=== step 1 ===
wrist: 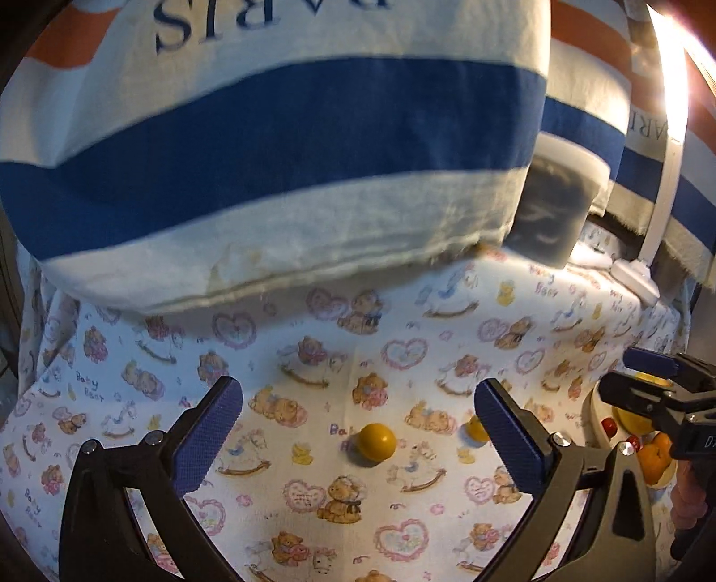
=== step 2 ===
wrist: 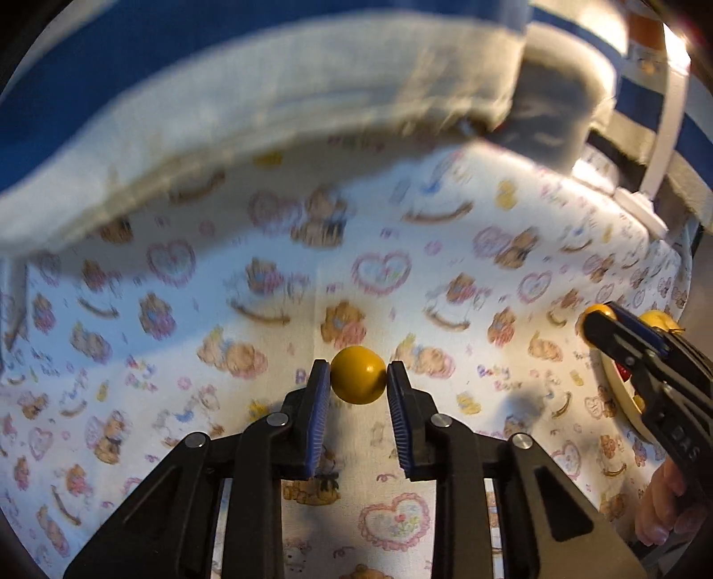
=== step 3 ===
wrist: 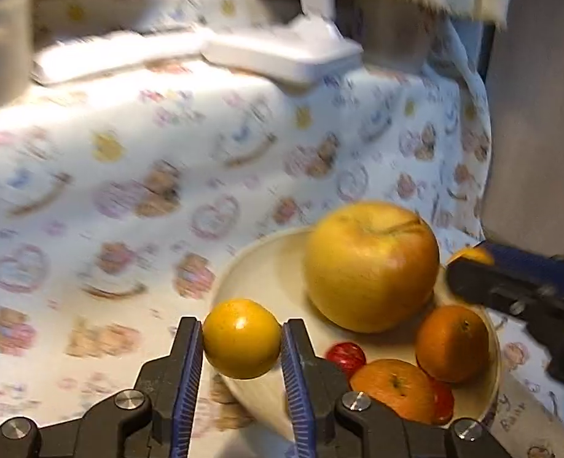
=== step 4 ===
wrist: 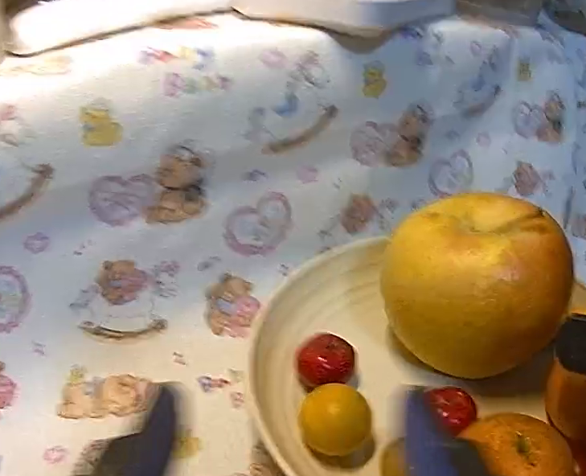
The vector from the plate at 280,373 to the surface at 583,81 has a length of 32.1 cm.
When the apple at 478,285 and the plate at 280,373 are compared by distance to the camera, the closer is the apple.
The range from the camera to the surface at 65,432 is 19.3 cm.
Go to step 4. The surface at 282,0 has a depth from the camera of 21.6 cm.
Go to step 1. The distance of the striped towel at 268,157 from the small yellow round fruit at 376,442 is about 18.4 cm.
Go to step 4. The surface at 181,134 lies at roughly 19.9 cm from the camera.
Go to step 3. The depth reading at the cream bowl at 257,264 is 26.9 cm.
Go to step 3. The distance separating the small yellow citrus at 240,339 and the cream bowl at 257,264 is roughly 15.5 cm.
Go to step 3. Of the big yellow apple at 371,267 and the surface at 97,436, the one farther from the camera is the big yellow apple at 371,267.
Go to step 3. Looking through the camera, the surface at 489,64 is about 36.0 cm away.
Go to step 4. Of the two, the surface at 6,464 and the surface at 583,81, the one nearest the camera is the surface at 6,464.
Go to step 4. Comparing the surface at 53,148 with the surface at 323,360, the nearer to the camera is the surface at 53,148.
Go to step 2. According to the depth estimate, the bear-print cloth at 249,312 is 15.9 cm from the camera.
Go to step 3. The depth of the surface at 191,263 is 25.7 cm.
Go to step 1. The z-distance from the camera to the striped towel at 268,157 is 10.6 cm.
